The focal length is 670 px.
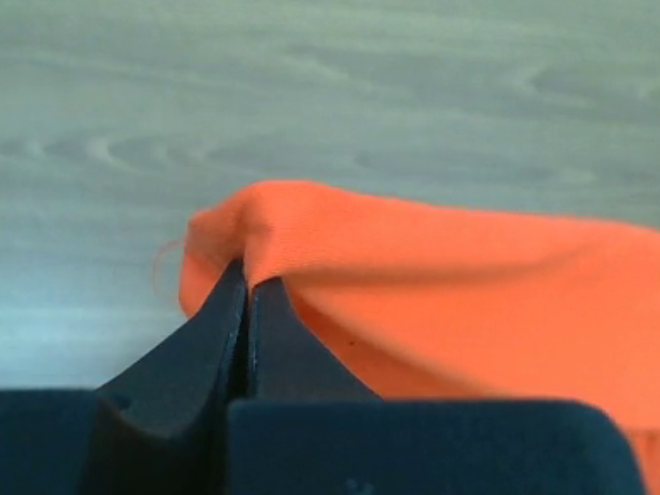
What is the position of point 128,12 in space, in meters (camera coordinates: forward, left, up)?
(0.392, 0.124, 0.144)

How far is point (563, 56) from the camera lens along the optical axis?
1.646 feet

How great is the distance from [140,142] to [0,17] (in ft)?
0.36

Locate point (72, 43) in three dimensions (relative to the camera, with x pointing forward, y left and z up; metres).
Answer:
(0.375, 0.153, 0.120)

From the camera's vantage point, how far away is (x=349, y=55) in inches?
17.25

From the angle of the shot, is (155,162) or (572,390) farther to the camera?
(155,162)

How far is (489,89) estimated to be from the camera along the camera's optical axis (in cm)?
47.0

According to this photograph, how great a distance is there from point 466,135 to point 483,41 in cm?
7.9

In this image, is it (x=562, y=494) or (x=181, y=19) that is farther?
(x=181, y=19)

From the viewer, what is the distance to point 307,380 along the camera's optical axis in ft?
0.28

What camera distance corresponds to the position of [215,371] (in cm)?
8.6

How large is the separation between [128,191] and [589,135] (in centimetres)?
33.0

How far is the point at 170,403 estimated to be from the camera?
7.4cm

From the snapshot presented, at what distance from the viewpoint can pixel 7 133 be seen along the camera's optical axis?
352 mm

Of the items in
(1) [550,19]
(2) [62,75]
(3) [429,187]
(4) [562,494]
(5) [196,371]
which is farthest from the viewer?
(1) [550,19]

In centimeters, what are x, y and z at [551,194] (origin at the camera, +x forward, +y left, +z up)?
(46.6, -15.2, 3.7)

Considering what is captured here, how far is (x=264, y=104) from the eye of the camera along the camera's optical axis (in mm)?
408

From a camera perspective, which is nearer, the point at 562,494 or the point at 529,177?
the point at 562,494

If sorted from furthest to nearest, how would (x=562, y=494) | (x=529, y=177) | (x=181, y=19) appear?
(x=529, y=177) > (x=181, y=19) > (x=562, y=494)

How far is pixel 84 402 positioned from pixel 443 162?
0.42 meters

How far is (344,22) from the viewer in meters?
0.44

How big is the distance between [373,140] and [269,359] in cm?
35.0

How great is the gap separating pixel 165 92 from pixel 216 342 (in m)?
0.32
